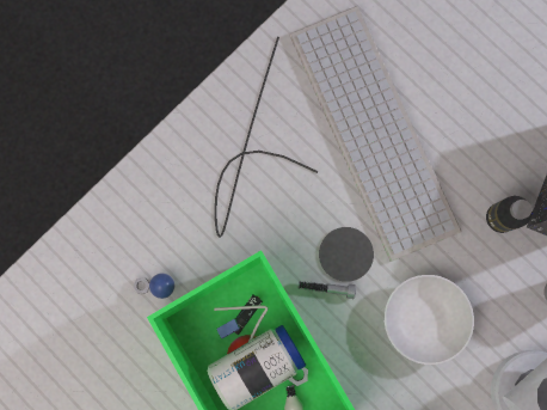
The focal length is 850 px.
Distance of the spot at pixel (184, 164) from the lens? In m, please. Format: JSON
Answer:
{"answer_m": 1.47}
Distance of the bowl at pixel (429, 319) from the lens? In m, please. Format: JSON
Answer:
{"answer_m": 1.43}
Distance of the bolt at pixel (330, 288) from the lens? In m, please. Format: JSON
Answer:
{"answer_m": 1.42}
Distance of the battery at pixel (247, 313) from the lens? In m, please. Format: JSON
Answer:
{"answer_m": 1.41}
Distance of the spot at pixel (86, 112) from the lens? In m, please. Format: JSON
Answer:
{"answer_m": 2.30}
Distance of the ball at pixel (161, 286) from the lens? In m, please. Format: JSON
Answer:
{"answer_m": 1.40}
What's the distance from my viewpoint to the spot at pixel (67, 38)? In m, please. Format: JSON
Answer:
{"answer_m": 2.32}
